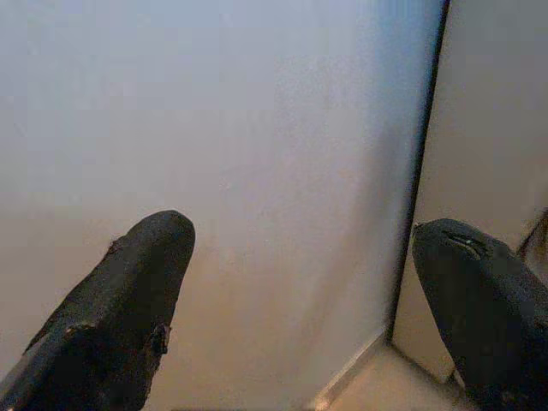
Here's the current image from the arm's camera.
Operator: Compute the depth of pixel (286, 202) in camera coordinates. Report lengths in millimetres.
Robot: 332
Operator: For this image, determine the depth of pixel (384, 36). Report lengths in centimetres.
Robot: 32
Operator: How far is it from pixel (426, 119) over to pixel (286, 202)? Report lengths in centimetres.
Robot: 25
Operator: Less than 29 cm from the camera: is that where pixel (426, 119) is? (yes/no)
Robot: no
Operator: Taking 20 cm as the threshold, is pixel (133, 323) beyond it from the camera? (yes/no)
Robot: no
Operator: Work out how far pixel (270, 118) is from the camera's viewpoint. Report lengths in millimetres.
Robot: 265
